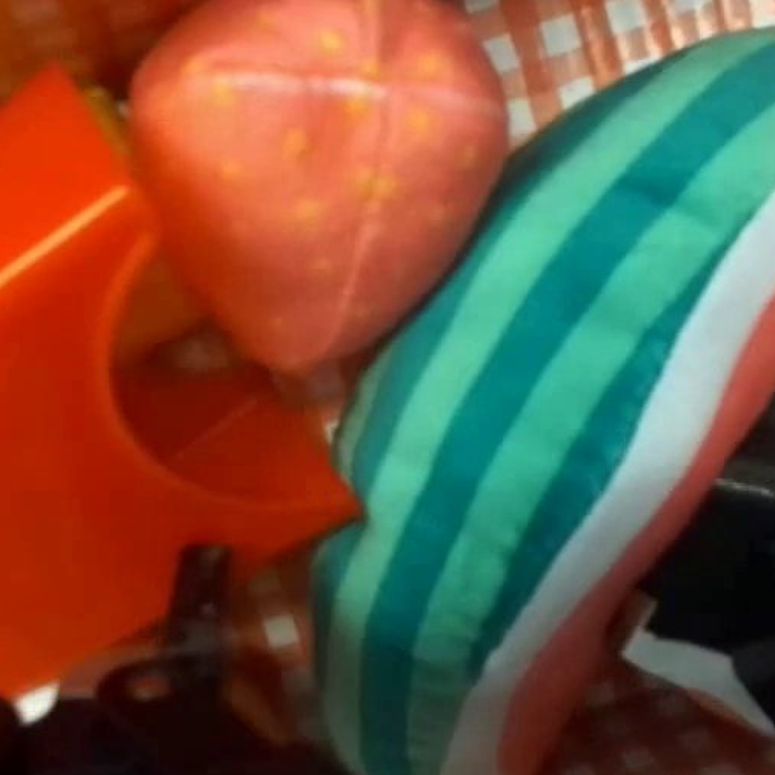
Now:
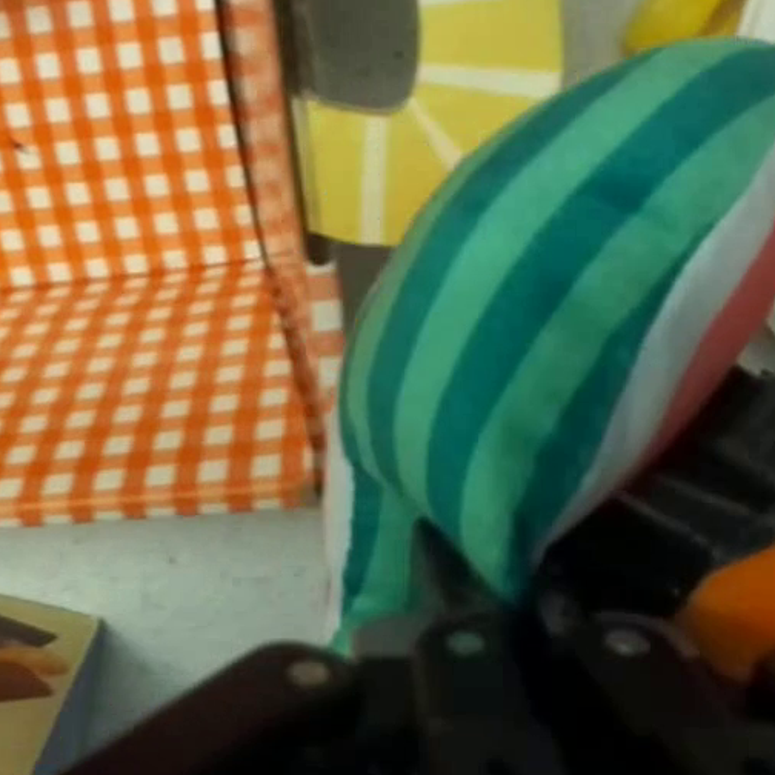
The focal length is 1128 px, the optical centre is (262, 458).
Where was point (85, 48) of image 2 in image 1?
hidden
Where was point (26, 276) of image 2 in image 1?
hidden
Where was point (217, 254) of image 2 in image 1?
out of view
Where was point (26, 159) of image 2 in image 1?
hidden
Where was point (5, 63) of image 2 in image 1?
hidden
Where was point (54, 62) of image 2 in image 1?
hidden
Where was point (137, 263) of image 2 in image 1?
hidden
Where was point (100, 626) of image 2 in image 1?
out of view
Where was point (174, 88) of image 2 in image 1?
out of view
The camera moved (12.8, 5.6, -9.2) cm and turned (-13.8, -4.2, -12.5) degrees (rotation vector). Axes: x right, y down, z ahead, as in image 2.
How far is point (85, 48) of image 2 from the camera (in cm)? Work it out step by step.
Same point in image 1: hidden, so can't triangulate
Depth by eye ~ 27.0 cm
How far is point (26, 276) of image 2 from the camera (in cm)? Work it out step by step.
Same point in image 1: hidden, so can't triangulate
Depth by eye ~ 30.4 cm
